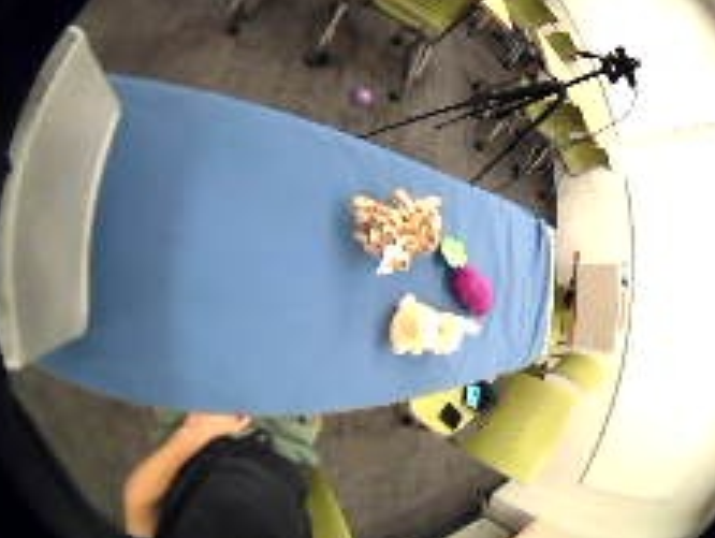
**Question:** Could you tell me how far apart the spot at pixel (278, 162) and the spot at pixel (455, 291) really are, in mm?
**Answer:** approx 400 millimeters

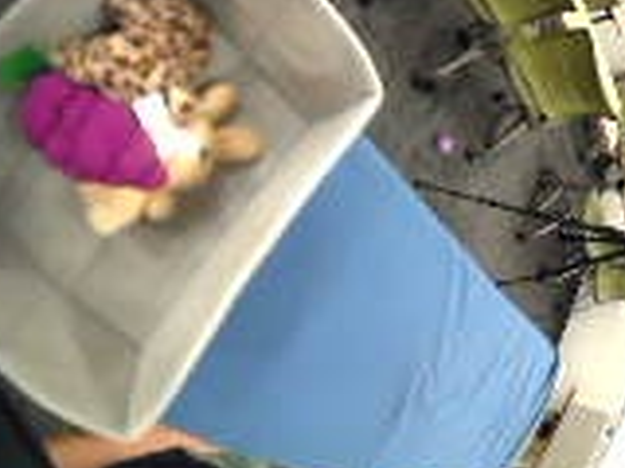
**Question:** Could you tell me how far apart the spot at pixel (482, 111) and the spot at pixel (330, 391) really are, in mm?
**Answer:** approx 1645 millimeters

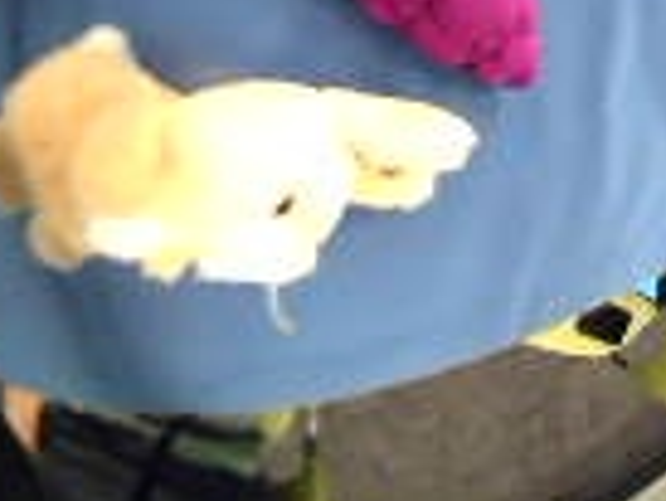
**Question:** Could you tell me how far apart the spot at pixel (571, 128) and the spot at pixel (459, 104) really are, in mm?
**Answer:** approx 71 millimeters

